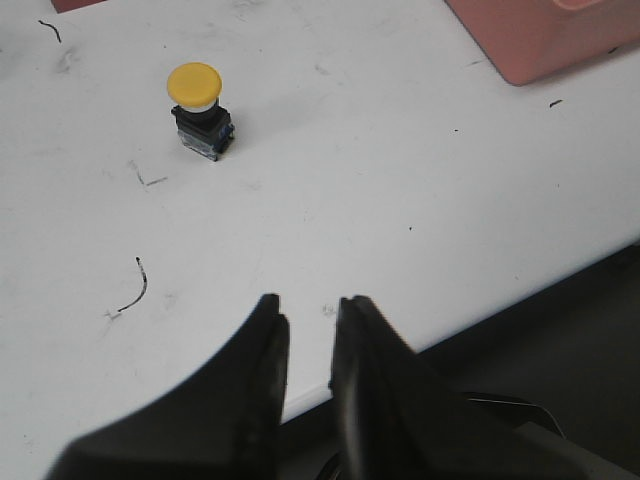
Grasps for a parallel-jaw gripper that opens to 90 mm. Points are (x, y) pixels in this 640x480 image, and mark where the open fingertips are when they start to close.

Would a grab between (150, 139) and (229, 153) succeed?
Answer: No

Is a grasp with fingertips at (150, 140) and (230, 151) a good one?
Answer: No

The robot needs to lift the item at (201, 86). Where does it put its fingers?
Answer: [[161, 116], [239, 100]]

